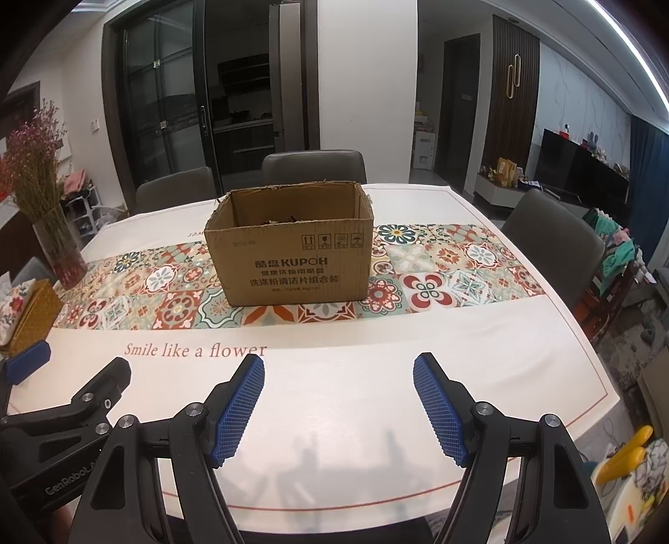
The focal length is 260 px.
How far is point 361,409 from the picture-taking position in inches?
11.55

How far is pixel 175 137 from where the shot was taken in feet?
4.397

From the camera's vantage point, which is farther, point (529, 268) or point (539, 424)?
point (529, 268)

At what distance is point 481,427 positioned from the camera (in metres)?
0.067

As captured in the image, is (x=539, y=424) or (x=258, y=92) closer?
(x=539, y=424)

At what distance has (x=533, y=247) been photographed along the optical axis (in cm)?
59.5

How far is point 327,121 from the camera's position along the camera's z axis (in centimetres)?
134.3

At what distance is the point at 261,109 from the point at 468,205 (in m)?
3.583

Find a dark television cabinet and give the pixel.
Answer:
(581, 172)

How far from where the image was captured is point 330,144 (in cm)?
144.8

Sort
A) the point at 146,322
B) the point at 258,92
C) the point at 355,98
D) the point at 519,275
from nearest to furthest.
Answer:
1. the point at 146,322
2. the point at 519,275
3. the point at 355,98
4. the point at 258,92

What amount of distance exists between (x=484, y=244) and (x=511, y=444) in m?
0.625

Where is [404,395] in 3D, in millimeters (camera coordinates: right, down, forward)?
(85, 137, 306)

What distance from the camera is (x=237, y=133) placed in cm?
292.7

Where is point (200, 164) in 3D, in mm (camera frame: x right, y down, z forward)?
(-1010, -907, 1536)

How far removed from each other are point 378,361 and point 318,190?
0.304 metres

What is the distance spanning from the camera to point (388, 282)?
46.6 cm

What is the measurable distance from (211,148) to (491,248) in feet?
5.776
